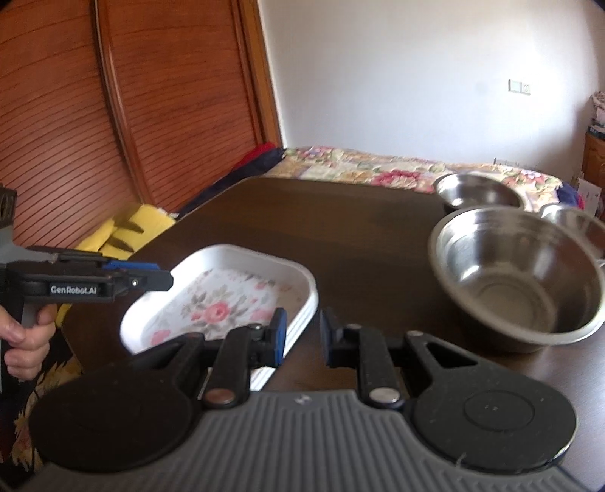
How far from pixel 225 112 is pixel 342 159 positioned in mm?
618

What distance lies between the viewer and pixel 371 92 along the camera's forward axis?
182.3 cm

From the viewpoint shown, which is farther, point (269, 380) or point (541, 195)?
point (541, 195)

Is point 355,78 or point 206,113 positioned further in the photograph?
point 355,78

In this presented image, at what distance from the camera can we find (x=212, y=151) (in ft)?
3.63

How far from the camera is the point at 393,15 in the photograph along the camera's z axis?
4.514 feet

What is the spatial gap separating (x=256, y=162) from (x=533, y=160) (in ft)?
6.23

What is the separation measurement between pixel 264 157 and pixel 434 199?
1.05 metres

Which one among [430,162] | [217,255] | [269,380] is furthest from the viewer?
[430,162]

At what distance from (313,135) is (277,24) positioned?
3.474 feet

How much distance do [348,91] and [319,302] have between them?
208.8cm

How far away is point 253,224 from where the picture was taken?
412 mm

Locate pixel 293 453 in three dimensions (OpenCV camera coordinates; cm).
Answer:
(-0.2, 3.7, 4.1)

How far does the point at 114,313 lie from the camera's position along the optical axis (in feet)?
0.91

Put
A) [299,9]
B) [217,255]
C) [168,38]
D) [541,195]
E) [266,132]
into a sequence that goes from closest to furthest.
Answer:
[217,255], [168,38], [541,195], [266,132], [299,9]

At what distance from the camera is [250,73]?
1.16 meters

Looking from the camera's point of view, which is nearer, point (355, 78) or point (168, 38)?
point (168, 38)

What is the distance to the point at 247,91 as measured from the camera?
1.20 metres

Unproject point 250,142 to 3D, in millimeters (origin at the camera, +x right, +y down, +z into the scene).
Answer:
(-278, -537, 1311)

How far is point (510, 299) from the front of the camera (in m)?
0.22

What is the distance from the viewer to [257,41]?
181.1cm

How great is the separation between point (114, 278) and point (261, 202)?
1.074 ft

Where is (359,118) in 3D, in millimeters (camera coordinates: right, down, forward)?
(412, -1023, 1993)
